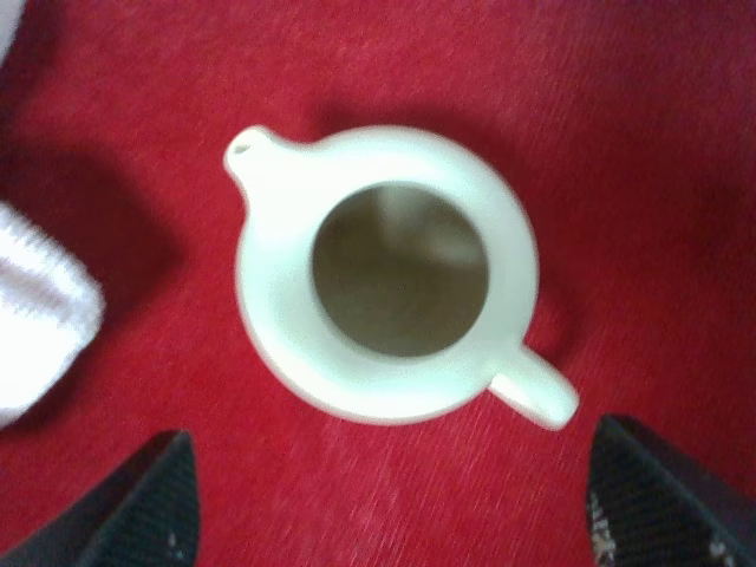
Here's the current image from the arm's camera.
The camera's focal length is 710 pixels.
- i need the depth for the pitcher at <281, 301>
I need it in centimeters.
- 18.3 cm
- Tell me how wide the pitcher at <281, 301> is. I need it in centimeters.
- 8.1 cm
